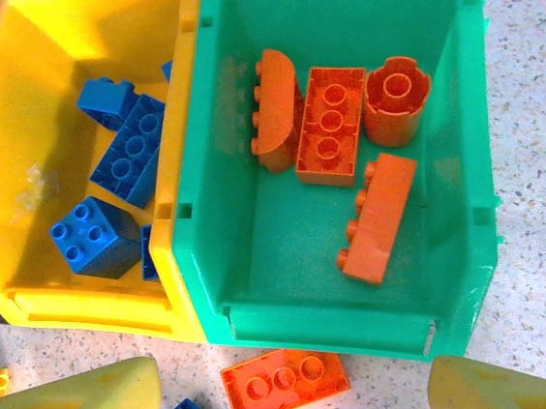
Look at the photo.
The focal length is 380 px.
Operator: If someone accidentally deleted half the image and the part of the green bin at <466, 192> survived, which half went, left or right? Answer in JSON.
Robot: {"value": "left"}
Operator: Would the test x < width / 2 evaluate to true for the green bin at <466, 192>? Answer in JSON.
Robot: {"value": "no"}
